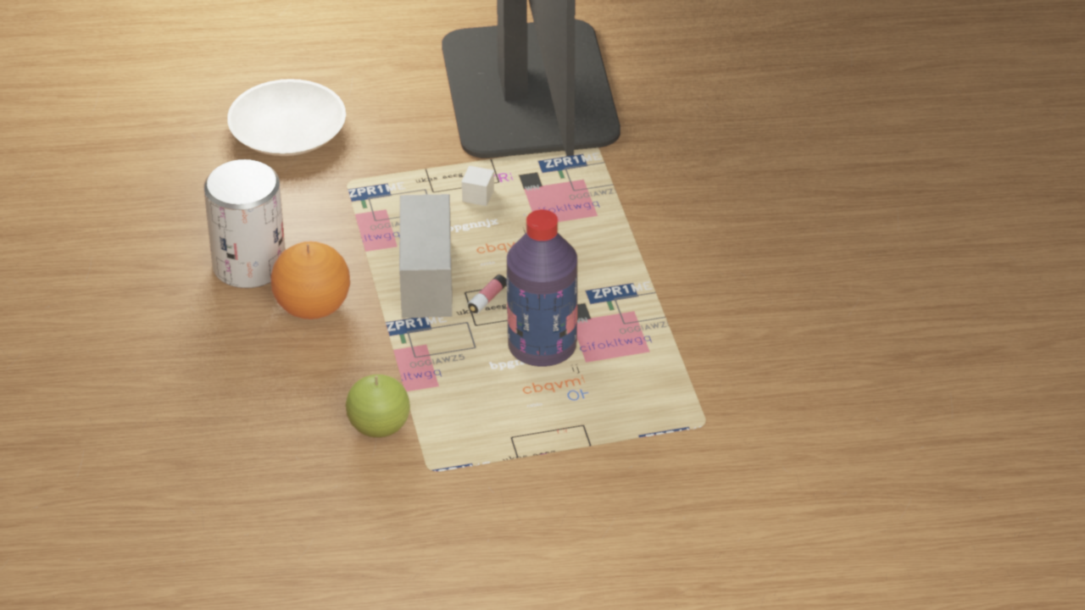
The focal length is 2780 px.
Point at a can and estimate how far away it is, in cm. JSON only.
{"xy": [244, 222], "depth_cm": 268.9}
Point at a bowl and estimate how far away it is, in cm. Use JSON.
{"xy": [286, 117], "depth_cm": 294.7}
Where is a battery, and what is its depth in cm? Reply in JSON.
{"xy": [486, 294], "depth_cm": 272.4}
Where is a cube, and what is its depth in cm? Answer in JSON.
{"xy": [477, 185], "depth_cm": 282.9}
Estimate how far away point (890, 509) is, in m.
2.528
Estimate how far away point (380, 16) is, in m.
3.087
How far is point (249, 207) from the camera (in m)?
2.679
